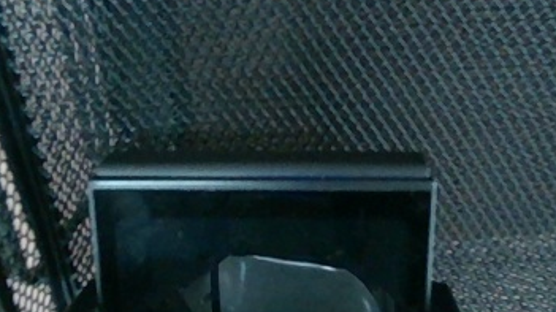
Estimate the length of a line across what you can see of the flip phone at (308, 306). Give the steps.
True size: about 7.4 cm
Edges: (100, 306), (426, 306)
Size in pixels = 426 - 100 = 326 px
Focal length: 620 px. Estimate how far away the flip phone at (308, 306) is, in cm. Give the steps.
Depth = focal length * true size / size in pixels = 620 * 7.4 / 326 = 14.1 cm
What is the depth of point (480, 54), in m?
0.276
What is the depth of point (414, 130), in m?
0.292
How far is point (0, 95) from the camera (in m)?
0.141
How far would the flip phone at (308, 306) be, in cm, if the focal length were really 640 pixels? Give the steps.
Depth = focal length * true size / size in pixels = 640 * 7.4 / 326 = 14.5 cm
